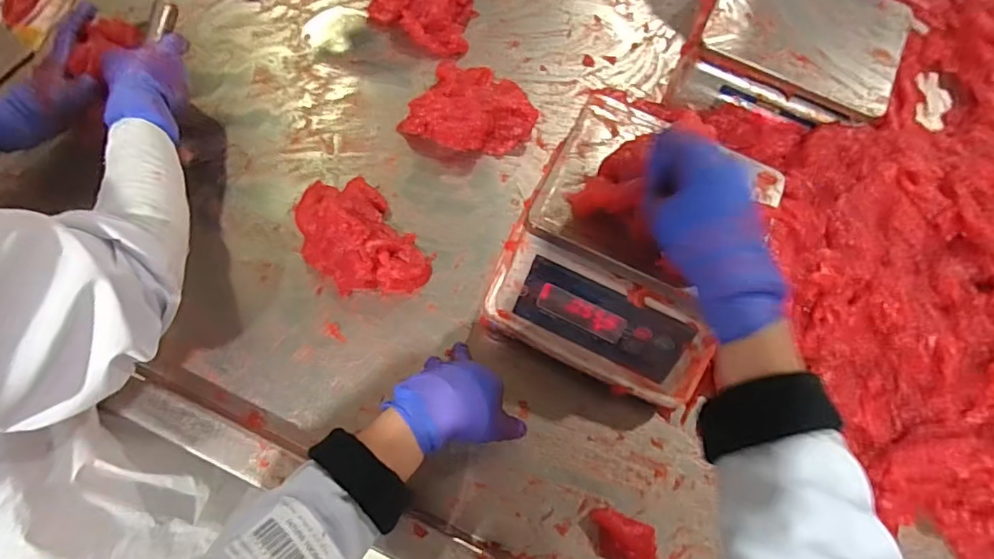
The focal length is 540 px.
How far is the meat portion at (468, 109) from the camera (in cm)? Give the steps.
Opposite edges: (410, 101), (530, 139)
Real span ≈ 15.9 cm
Span in the image = √((530 - 410)² + (139 - 101)²) = 126 px
Depth = focal length · real span / span in the image = 540 · 15.9 / 126 = 68.1 cm
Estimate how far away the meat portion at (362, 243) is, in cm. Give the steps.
Opposite edges: (303, 256), (431, 257)
Real span ≈ 14.1 cm
Span in the image = √((431 - 303)² + (257 - 256)²) = 128 px
Depth = focal length · real span / span in the image = 540 · 14.1 / 128 = 59.5 cm
